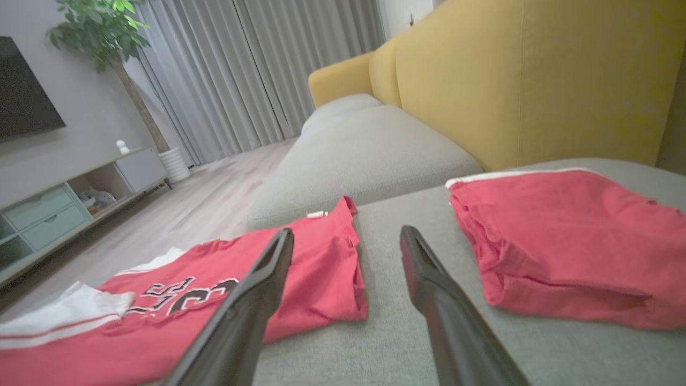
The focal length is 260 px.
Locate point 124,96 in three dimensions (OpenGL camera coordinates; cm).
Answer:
(-237.8, 127.3, -276.9)

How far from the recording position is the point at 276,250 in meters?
0.095

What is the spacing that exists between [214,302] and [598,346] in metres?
0.307

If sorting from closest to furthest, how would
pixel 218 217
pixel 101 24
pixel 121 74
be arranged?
pixel 218 217 → pixel 101 24 → pixel 121 74

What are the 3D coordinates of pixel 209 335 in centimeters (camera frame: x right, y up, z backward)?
(-3.3, -2.9, -6.3)

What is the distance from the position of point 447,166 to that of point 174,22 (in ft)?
12.842

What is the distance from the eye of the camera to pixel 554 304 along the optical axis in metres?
0.166

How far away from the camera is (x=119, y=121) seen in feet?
8.713

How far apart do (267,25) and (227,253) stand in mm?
3532

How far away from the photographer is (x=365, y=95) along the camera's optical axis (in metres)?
2.223

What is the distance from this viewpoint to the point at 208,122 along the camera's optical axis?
3486 mm

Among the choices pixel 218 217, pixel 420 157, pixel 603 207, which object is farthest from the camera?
pixel 218 217

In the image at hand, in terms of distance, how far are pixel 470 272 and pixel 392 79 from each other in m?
1.502

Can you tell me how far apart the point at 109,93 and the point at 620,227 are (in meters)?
3.764

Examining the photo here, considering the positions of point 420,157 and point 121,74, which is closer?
point 420,157

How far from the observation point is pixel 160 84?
3271 mm

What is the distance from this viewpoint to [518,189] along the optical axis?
246 mm

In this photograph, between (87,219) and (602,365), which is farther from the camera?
(87,219)

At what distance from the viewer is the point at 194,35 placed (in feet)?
9.981

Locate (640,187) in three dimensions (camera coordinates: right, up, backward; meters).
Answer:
(0.323, 0.029, -0.272)

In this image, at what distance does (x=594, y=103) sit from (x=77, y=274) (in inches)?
91.38

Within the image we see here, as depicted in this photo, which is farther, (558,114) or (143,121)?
(143,121)

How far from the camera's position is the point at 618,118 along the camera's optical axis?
1.415 ft
